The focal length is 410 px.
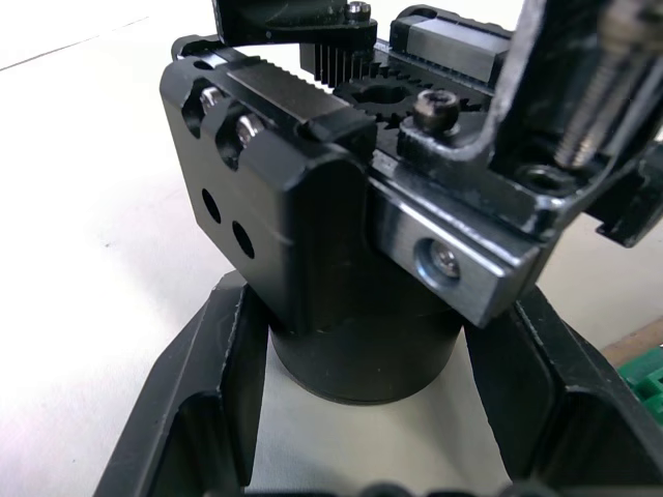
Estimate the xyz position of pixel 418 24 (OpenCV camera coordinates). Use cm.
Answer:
(1.6, -4.0, 7.4)

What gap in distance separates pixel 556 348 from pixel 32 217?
14.9 centimetres

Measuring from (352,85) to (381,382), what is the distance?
0.180 feet

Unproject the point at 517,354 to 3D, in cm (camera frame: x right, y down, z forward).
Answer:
(3.0, 1.8, 6.5)

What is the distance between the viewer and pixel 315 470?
0.08m

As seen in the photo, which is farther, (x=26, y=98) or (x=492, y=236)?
(x=26, y=98)

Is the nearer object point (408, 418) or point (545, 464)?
point (545, 464)

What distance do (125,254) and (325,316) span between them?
0.279 feet

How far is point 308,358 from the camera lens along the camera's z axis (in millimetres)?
78

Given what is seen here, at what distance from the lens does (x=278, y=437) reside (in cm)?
8.7

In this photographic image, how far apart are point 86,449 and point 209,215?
0.193 feet

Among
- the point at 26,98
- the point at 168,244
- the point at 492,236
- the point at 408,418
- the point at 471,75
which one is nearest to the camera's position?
the point at 492,236

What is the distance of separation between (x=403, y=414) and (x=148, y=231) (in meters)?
0.09

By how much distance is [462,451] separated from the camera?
86mm

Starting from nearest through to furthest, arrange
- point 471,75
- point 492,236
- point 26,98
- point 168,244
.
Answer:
point 492,236, point 471,75, point 168,244, point 26,98

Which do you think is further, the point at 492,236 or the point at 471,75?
the point at 471,75

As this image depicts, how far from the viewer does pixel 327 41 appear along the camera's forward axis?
7.7 centimetres

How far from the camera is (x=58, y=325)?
104 mm

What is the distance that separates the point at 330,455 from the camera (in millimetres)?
85

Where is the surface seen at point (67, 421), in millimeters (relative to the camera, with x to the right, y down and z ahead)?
(-57, 39, 88)

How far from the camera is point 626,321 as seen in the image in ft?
0.36

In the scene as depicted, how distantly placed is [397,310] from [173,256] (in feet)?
0.26

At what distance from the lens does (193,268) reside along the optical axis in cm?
11.7
